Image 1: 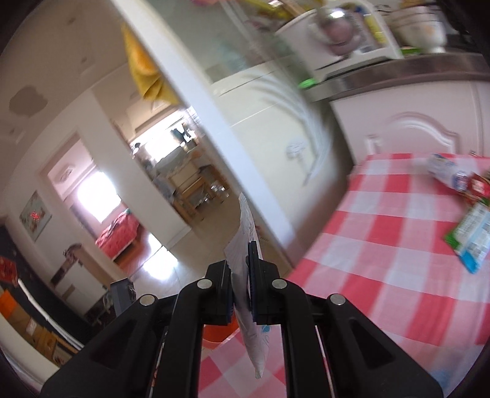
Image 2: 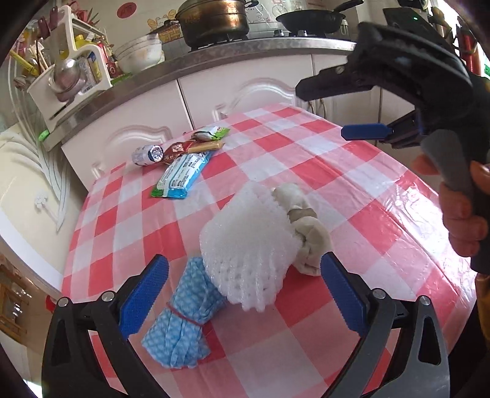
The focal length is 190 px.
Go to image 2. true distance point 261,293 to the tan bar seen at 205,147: 0.3 m.
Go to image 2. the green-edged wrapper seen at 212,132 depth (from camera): 0.4 m.
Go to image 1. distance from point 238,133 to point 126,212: 4.2 m.
